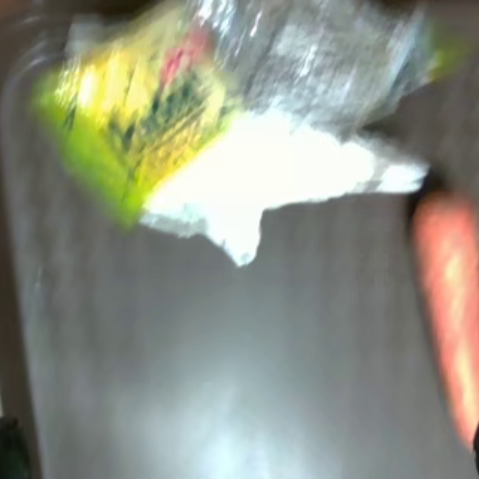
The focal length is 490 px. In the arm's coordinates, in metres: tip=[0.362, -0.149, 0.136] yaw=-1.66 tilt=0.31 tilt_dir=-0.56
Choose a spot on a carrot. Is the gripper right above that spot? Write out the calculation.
Carrot: at (446, 229)
Going straight down, the gripper lands at: (205, 286)
Error right in the image: about 0.106 m
Error up in the image: about 0.031 m
Image right, in the arm's axes = (cos(yaw), sin(yaw)) = (cos(-1.66), sin(-1.66)) = (-0.089, -0.996)
Image up, in the arm's axes = (-sin(yaw), cos(yaw)) = (0.996, -0.089)
Move = error right * image right + error up * image up = 0.106 * (-0.089, -0.996) + 0.031 * (0.996, -0.089) = (0.021, -0.108) m
Goal = tip + move = (0.362, -0.149) + (0.021, -0.108) = (0.383, -0.257) m
Length of the move = sqrt(0.021^2 + (-0.108)^2) = 0.110 m
Lined up (within 0.02 m)? 0.110 >= 0.02, so no
